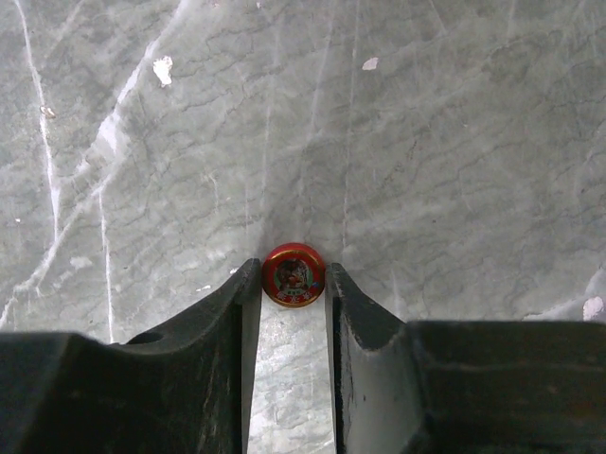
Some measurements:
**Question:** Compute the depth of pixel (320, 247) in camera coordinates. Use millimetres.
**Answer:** 151 millimetres

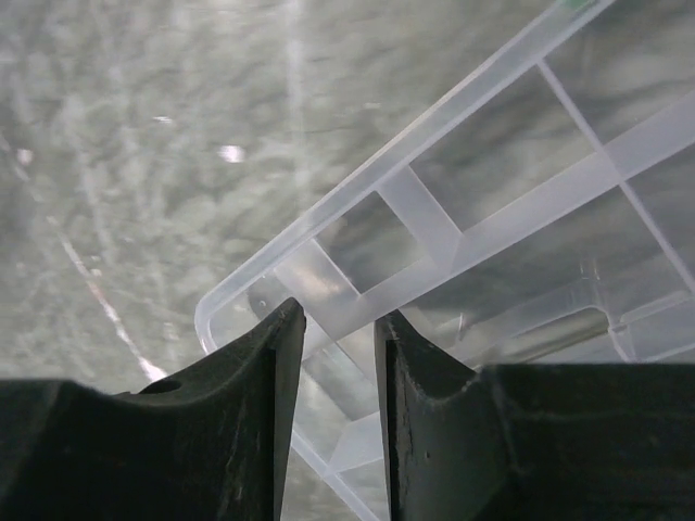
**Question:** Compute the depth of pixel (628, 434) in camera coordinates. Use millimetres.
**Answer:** 31 millimetres

